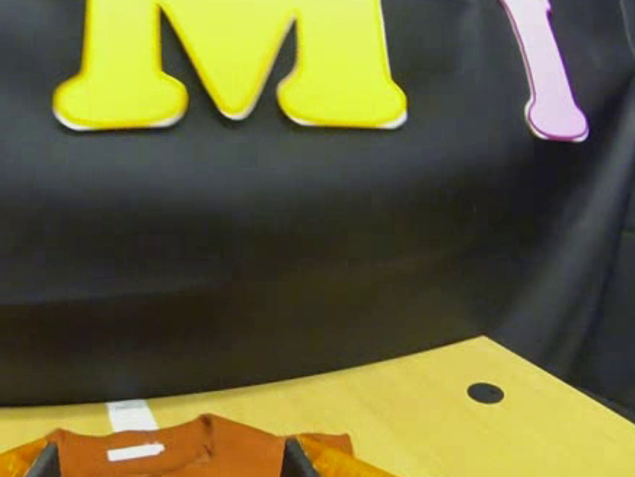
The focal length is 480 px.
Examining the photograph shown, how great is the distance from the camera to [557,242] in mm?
710

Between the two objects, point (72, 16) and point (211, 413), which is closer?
point (72, 16)

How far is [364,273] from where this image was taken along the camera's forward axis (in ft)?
1.748

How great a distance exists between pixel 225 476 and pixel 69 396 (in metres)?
0.214

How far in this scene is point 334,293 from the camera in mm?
526

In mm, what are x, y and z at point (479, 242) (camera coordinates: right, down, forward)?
(227, 5, 617)

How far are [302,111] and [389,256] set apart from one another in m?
0.214

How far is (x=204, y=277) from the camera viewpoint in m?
0.439

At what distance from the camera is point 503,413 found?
1.696 ft

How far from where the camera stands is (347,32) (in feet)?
1.410

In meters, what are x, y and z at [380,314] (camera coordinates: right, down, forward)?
(0.084, 0.107, 0.585)

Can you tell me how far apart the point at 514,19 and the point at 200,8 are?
42.5 centimetres

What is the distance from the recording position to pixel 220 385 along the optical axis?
0.516 meters

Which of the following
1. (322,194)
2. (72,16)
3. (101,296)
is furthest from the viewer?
(322,194)

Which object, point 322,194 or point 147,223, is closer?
point 147,223

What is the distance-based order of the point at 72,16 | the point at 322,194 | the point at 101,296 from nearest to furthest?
the point at 72,16, the point at 101,296, the point at 322,194

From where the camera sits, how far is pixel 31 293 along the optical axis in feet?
1.186

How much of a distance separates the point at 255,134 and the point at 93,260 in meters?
0.198

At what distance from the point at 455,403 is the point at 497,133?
0.376 m

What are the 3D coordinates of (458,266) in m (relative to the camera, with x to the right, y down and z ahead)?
(0.194, 0.040, 0.615)

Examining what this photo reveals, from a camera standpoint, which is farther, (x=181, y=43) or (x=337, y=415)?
(x=337, y=415)

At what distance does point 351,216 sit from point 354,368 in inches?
10.04

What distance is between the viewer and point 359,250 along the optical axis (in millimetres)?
511
